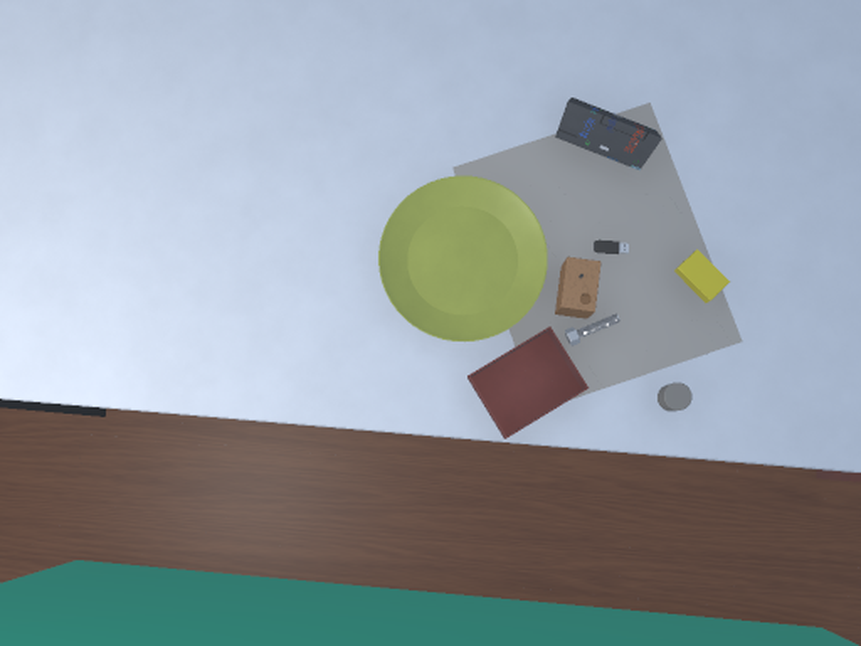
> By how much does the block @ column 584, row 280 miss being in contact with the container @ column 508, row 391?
2.2 cm
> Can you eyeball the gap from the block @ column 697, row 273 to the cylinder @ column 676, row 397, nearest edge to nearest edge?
10.8 cm
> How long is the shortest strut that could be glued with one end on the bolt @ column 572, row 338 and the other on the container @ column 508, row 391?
1.3 cm
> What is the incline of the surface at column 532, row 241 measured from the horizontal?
24 deg
